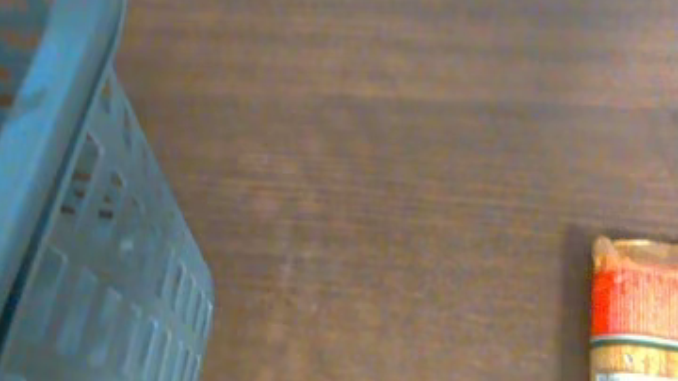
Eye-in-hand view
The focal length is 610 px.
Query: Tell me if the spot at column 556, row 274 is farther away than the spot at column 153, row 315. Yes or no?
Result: yes
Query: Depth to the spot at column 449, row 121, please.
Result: about 454mm
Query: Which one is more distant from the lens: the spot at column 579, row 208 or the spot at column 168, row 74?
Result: the spot at column 168, row 74
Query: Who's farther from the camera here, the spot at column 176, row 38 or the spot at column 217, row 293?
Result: the spot at column 176, row 38
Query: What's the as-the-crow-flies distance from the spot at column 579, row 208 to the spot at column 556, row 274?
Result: about 50mm
